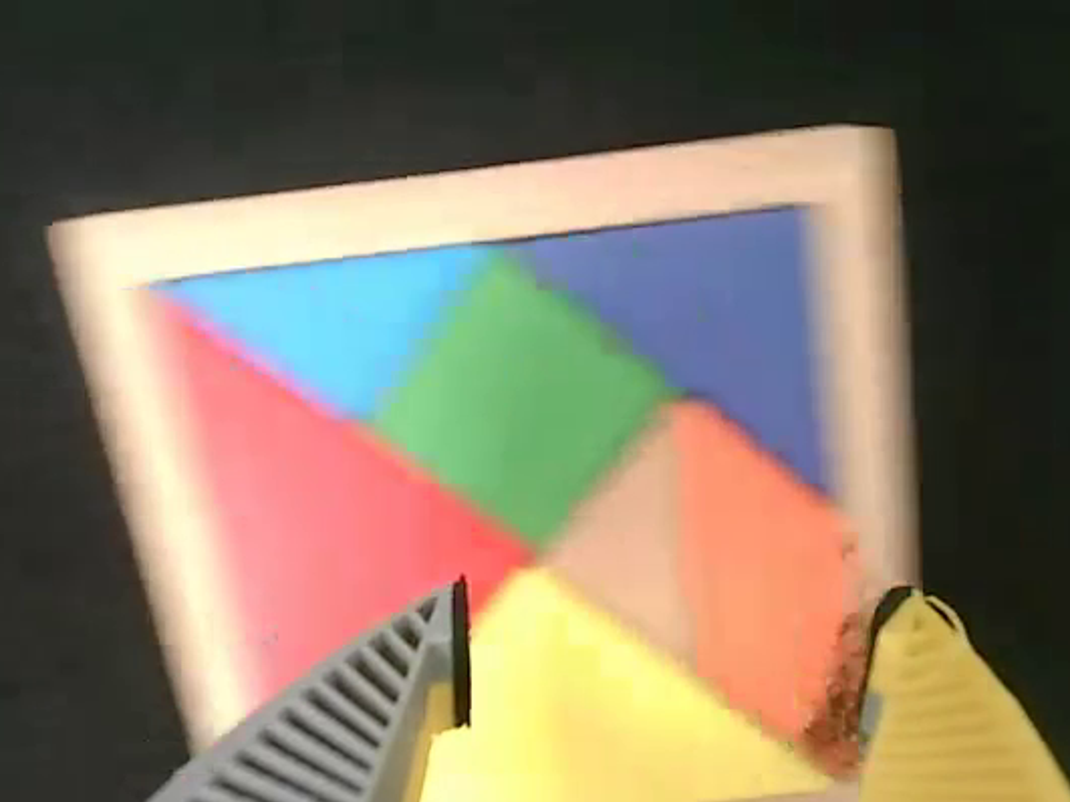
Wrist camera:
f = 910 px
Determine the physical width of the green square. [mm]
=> 35
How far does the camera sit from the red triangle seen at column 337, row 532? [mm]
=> 151
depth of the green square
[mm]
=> 148
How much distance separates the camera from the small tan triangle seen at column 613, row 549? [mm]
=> 156
